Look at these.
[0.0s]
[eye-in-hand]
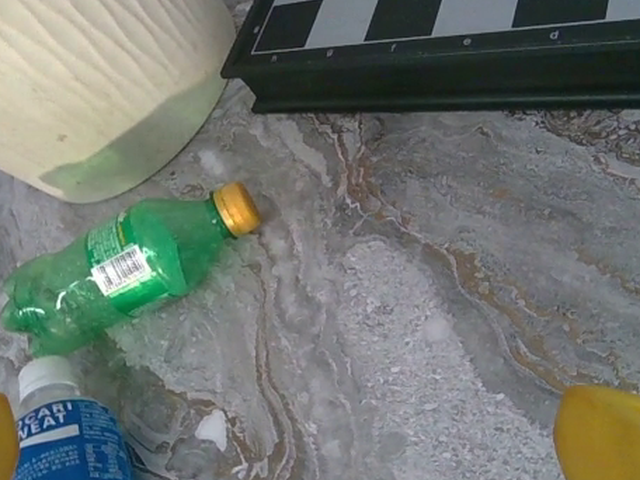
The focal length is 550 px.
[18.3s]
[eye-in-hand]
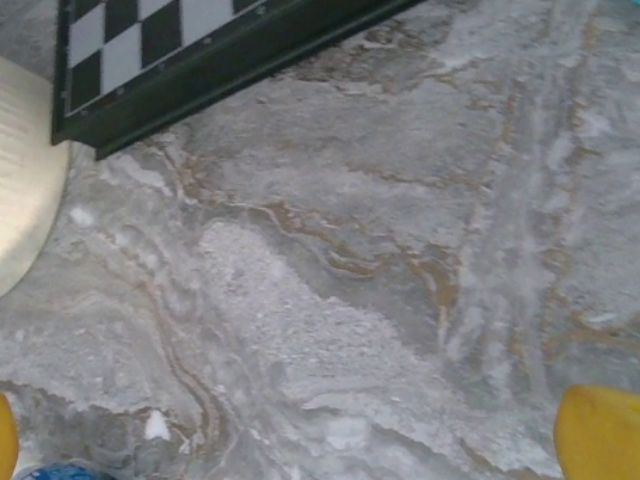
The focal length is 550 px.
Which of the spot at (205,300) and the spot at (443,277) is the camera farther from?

The spot at (205,300).

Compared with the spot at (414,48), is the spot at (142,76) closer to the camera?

Nope.

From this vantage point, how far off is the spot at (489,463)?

0.234m.

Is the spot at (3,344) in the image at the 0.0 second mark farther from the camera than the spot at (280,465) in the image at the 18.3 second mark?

Yep.

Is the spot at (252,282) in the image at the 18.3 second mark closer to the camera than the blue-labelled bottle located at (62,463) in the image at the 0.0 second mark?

Nope.

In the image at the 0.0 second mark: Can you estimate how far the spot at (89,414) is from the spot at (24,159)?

0.182m.

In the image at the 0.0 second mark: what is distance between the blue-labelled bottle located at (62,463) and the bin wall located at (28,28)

0.225m.

